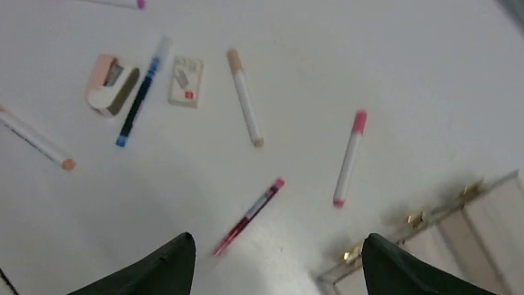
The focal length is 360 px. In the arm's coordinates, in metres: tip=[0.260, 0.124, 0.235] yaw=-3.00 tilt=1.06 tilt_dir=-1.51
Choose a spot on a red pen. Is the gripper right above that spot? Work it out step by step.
Red pen: pixel (279, 182)
Where the gripper would land: (247, 256)
Gap right in the picture ≈ 0.035 m
Gap up in the picture ≈ 0.083 m
Picture right, in the arm's axes = (cos(yaw), sin(yaw)) = (cos(-3.00), sin(-3.00)) = (-0.990, -0.141)
Picture up, in the arm's axes = (-sin(yaw), cos(yaw)) = (0.141, -0.990)
Move = gap right × picture right + gap up × picture up = 0.035 × (-0.990, -0.141) + 0.083 × (0.141, -0.990) = (-0.023, -0.087) m
Goal = tip + move = (0.260, 0.124) + (-0.023, -0.087) = (0.237, 0.037) m
Length of the move = √((-0.023)² + (-0.087)²) = 0.090 m
Lined up (within 0.02 m)? 0.090 ≥ 0.02, so no
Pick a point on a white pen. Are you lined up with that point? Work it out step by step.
White pen: pixel (235, 61)
Where the gripper would land: (247, 256)
Gap right in the picture ≈ -0.019 m
Gap up in the picture ≈ 0.227 m
Picture right, in the arm's axes = (cos(yaw), sin(yaw)) = (cos(-3.00), sin(-3.00)) = (-0.990, -0.141)
Picture up, in the arm's axes = (-sin(yaw), cos(yaw)) = (0.141, -0.990)
Move = gap right × picture right + gap up × picture up = -0.019 × (-0.990, -0.141) + 0.227 × (0.141, -0.990) = (0.051, -0.222) m
Goal = tip + move = (0.260, 0.124) + (0.051, -0.222) = (0.311, -0.098) m
Length of the move = √(0.051² + (-0.222)²) = 0.228 m
Lined up (within 0.02 m)? 0.228 ≥ 0.02, so no
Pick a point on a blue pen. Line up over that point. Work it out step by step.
Blue pen: pixel (160, 56)
Where the gripper would land: (247, 256)
Gap right in the picture ≈ -0.106 m
Gap up in the picture ≈ 0.230 m
Picture right, in the arm's axes = (cos(yaw), sin(yaw)) = (cos(-3.00), sin(-3.00)) = (-0.990, -0.141)
Picture up, in the arm's axes = (-sin(yaw), cos(yaw)) = (0.141, -0.990)
Move = gap right × picture right + gap up × picture up = -0.106 × (-0.990, -0.141) + 0.230 × (0.141, -0.990) = (0.137, -0.213) m
Goal = tip + move = (0.260, 0.124) + (0.137, -0.213) = (0.397, -0.089) m
Length of the move = √(0.137² + (-0.213)²) = 0.253 m
Lined up already (within 0.02 m)? 0.253 ≥ 0.02, so no
